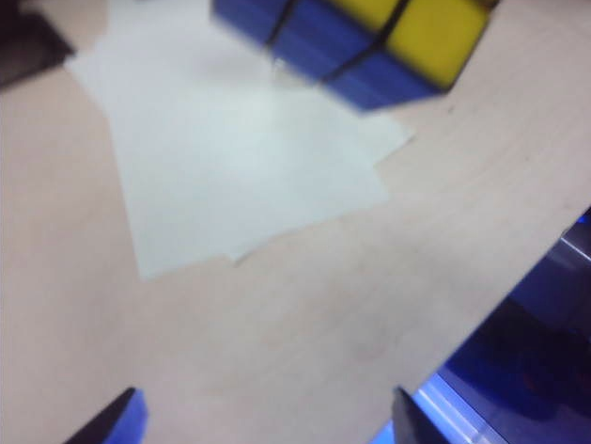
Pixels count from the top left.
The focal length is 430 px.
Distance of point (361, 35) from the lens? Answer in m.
0.090 m
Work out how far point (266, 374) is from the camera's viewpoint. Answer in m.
0.284 m
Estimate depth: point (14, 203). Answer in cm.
35.5 cm
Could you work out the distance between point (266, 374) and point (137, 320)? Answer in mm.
99 mm
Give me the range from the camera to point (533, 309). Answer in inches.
43.3 in
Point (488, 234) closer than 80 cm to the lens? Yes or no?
yes
